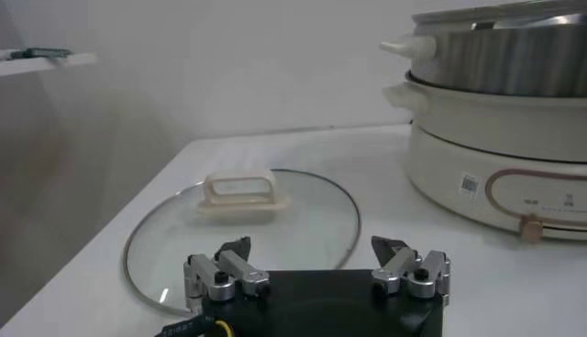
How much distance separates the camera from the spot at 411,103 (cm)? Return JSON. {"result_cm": 35.3}
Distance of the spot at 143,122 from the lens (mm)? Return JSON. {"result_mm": 696}
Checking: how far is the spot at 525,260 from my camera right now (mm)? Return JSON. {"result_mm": 283}
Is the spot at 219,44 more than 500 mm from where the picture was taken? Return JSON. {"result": true}
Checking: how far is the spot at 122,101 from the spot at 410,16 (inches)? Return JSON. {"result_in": 25.2}
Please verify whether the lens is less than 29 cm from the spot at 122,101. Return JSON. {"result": false}
